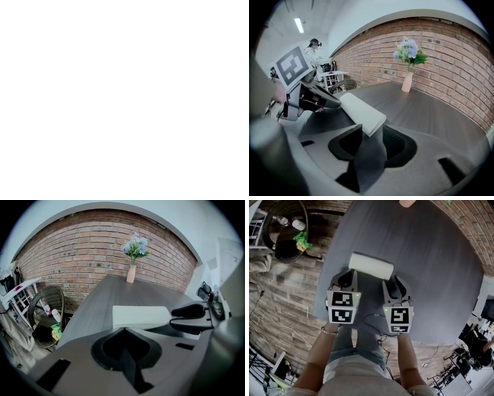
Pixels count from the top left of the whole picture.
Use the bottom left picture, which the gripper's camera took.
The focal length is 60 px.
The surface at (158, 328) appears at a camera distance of 13.0 centimetres.
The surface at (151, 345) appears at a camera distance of 4.6 centimetres.
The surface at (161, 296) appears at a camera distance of 32.5 centimetres.
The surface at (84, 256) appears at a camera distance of 41.1 centimetres.
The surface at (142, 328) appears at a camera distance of 11.8 centimetres.
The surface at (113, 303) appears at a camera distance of 18.7 centimetres.
